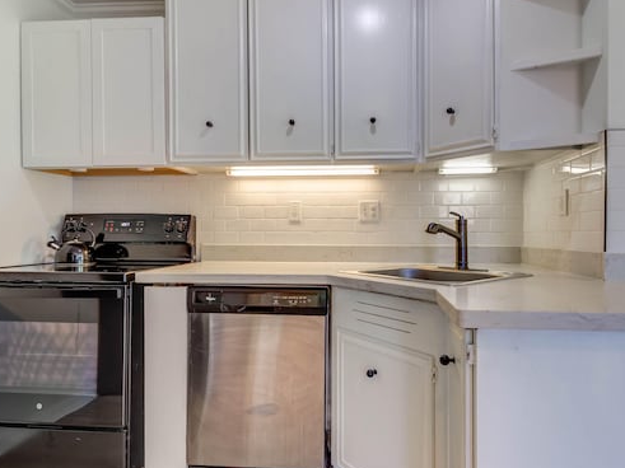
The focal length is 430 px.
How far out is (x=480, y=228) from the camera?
2.23 metres

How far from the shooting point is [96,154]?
2.14 meters

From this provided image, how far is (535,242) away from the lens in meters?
2.05

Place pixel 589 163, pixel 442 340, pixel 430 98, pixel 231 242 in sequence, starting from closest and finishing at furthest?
pixel 442 340, pixel 589 163, pixel 430 98, pixel 231 242

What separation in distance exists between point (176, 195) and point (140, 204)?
0.69 ft

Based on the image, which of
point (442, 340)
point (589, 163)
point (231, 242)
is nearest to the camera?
point (442, 340)

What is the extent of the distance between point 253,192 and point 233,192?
115 mm

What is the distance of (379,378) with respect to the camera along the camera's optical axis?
1.55 meters

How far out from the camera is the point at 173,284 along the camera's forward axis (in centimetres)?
180

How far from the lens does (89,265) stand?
2162 mm

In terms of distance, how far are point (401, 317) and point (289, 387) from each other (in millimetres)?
593

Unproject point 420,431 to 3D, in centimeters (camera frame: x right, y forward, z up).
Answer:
(36, 140, -66)

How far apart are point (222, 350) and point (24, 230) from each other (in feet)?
4.10

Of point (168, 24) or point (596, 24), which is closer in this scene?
point (596, 24)

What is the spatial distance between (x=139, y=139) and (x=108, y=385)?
3.73 ft

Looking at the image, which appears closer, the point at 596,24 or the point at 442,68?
the point at 596,24

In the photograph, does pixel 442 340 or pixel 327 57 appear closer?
pixel 442 340

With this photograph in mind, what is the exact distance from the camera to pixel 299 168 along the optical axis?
7.01ft

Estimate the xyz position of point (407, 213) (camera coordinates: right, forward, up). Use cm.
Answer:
(51, 228, 11)

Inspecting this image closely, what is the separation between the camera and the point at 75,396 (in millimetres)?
1760

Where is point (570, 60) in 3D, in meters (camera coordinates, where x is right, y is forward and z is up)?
(0.95, 1.54, 0.64)

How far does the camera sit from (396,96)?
1940 millimetres

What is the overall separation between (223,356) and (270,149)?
37.7 inches
